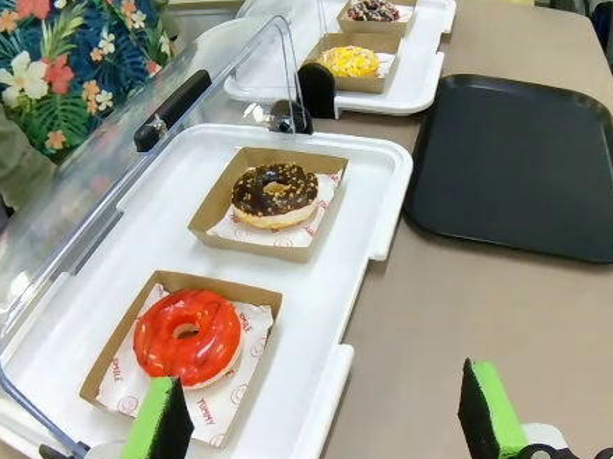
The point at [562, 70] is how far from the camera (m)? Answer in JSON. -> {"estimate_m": 0.740}
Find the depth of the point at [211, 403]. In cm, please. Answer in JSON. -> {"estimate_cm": 38.7}
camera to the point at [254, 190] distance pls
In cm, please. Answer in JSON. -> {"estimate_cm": 53.0}
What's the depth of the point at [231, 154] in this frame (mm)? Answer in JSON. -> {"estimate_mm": 630}
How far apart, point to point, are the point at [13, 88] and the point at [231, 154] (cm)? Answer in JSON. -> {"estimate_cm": 29.2}
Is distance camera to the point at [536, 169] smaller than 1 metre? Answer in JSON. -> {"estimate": true}
